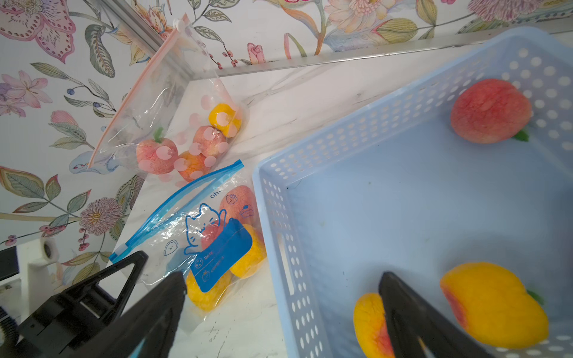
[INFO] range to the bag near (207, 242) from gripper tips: 0.234 m
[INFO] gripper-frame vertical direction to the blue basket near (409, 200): down
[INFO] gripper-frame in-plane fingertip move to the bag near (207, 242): 0.109 m left / 0.133 m down
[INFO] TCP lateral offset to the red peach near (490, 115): 0.226 m right
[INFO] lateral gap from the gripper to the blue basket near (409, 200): 0.167 m right
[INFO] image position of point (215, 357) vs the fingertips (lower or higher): lower
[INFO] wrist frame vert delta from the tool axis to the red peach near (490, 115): 0.042 m up
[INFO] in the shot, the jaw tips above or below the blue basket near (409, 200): below
